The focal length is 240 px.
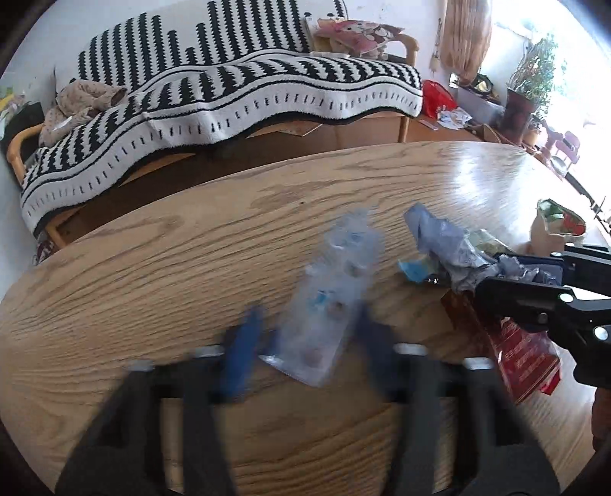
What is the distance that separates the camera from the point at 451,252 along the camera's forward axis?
11.0 cm

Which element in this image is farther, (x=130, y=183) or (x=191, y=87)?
(x=130, y=183)

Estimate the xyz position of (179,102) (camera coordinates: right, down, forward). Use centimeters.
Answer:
(-33.4, -38.2, 46.3)

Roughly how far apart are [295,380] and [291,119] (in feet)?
2.304

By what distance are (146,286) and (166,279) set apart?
17 millimetres

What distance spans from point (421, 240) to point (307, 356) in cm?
9.2

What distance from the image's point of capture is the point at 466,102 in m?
1.613

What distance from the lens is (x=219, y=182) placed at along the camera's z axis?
20.9 cm

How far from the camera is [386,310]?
0.131 meters

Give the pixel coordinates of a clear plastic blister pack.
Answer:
(332, 293)

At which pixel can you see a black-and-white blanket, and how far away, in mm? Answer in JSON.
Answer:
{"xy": [228, 99], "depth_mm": 520}

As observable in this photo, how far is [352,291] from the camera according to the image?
0.136 metres

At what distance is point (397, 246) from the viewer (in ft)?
0.526

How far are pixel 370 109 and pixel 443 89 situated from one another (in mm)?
1559

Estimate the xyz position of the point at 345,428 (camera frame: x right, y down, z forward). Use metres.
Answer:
(0.019, 0.089, 0.089)

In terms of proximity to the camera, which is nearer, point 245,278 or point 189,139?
point 245,278

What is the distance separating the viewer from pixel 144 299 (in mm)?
131

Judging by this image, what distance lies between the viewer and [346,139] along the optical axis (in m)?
1.219
